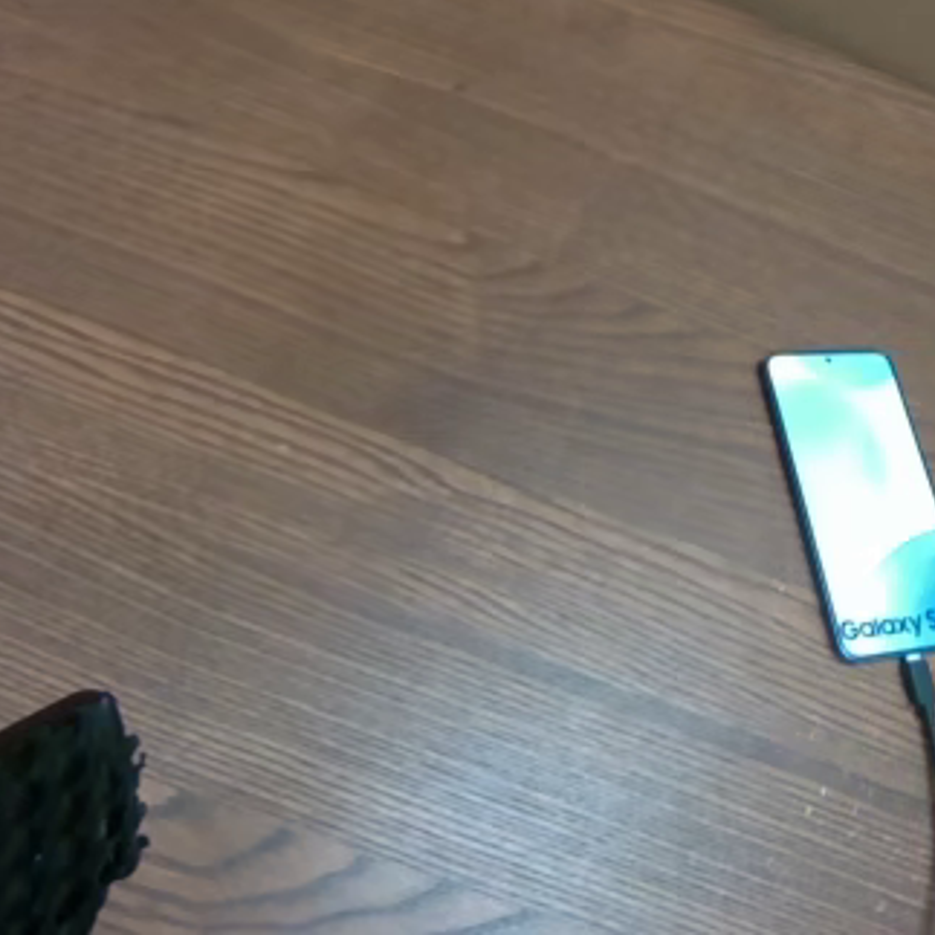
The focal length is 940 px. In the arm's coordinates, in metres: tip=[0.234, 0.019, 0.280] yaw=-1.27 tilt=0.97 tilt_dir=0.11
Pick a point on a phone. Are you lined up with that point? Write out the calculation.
Phone: at (878, 539)
Going straight down, the gripper lands at: (371, 864)
Offset right in the picture ~ 0.222 m
Offset up in the picture ~ 0.144 m
Picture right, in the arm's axes = (cos(yaw), sin(yaw)) = (cos(-1.27), sin(-1.27)) = (0.296, -0.955)
Picture up, in the arm's axes = (-sin(yaw), cos(yaw)) = (0.955, 0.296)
Move = offset right * picture right + offset up * picture up = 0.222 * (0.296, -0.955) + 0.144 * (0.955, 0.296) = (0.203, -0.169) m
Target = tip + move = (0.234, 0.019) + (0.203, -0.169) = (0.437, -0.150) m
Distance to move = sqrt(0.203**2 + (-0.169)**2) = 0.264 m
Lined up (within 0.02 m)? 0.264 >= 0.02, so no
